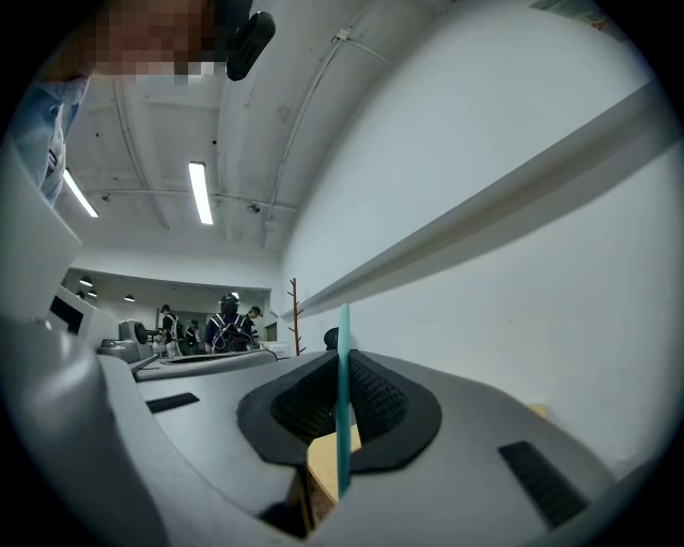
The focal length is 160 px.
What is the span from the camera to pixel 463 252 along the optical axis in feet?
1.88

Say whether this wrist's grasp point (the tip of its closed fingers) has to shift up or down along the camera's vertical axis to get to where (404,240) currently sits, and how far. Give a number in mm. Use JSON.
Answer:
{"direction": "up", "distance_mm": 185}

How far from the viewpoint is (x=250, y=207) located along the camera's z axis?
2166 mm

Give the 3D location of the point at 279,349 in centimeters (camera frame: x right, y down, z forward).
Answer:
(-87.2, 108.0, 198.7)

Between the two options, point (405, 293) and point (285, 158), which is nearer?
point (405, 293)

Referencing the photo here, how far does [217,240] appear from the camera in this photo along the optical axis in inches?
129.83

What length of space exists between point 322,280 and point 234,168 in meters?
2.19

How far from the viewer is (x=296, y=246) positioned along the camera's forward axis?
239.5 cm

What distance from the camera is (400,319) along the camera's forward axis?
82.9cm

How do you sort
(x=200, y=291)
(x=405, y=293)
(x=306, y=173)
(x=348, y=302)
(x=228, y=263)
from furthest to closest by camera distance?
(x=200, y=291), (x=228, y=263), (x=306, y=173), (x=348, y=302), (x=405, y=293)

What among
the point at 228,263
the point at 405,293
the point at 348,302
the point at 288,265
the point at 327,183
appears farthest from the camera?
the point at 228,263

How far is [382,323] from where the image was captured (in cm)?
94.2

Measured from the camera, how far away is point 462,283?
0.57 m

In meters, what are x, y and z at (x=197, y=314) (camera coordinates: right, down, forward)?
(-4.535, 1.364, 3.902)

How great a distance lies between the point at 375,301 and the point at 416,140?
3.061 feet

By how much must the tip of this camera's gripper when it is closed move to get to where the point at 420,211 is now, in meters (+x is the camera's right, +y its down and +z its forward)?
(0.320, -0.296, 0.493)

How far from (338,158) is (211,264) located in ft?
11.65

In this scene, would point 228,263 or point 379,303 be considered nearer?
point 379,303

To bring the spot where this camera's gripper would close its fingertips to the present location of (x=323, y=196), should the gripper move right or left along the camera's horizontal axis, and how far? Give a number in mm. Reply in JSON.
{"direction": "left", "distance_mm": 209}

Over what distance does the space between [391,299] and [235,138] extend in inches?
101.29

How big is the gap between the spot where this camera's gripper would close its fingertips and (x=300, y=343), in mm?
2542

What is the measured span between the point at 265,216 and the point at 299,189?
998 mm

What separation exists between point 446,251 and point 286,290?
2.63 meters

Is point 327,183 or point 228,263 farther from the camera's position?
point 228,263

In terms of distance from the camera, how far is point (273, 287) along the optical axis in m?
3.56

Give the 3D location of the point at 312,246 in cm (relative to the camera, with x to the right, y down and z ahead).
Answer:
(-33.6, -26.5, 171.9)

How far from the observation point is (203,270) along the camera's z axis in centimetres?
297.4
